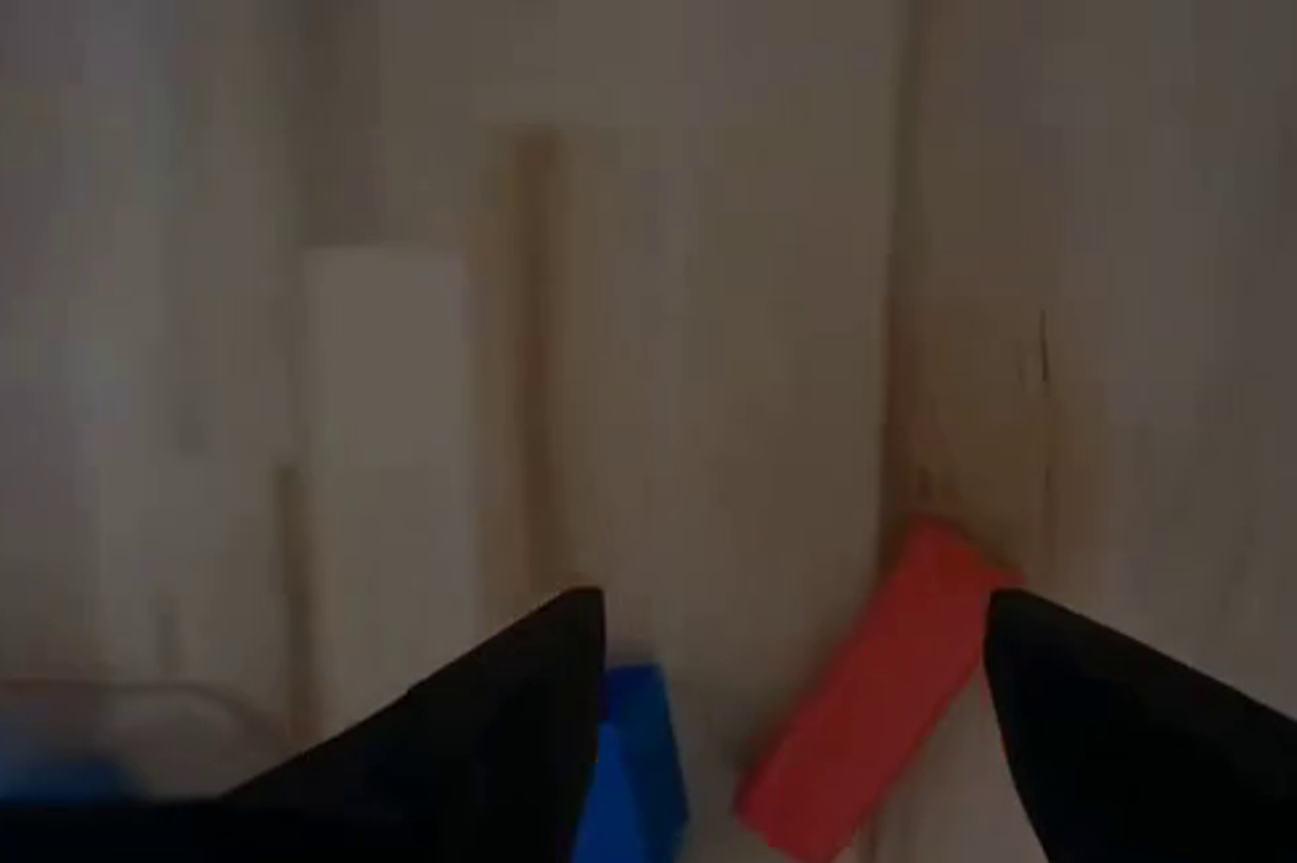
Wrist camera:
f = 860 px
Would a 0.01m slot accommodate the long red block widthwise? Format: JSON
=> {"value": false}
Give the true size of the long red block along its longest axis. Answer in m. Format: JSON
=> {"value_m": 0.076}
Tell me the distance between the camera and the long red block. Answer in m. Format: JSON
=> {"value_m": 0.171}
